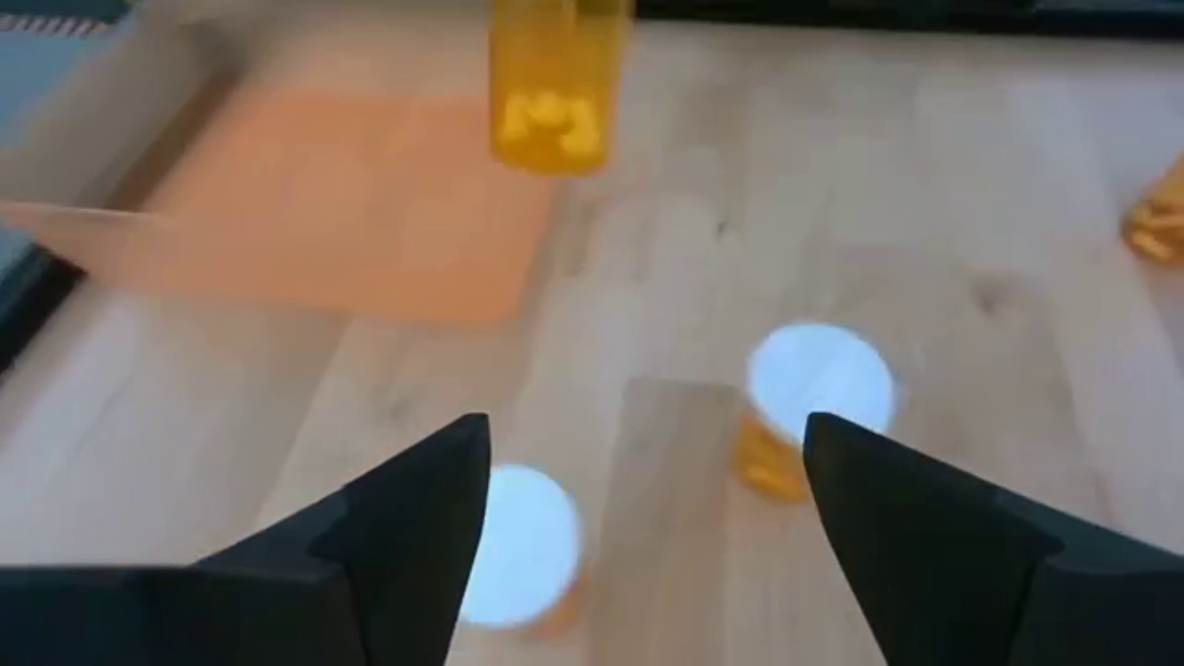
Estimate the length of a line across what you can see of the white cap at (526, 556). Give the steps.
True size ≈ 4.1 cm
Edges: (510, 626), (545, 474)
Apparent size = sqrt((545 - 510)^2 + (626 - 474)^2) = 156 px
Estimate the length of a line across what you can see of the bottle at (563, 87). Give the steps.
True size ≈ 2.2 cm
Edges: (491, 87), (616, 87)
Apparent size = 616 - 491 = 125 px
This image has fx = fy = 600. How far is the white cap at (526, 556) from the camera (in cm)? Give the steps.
Distance from the camera = focal length * true size / apparent size = 600 * 4.1 / 156 = 15.8 cm
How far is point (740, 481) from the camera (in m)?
0.239
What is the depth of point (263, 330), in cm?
29.2
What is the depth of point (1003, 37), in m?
0.386
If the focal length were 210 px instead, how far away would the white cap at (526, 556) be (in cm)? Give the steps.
Distance from the camera = focal length * true size / apparent size = 210 * 4.1 / 156 = 5.5 cm
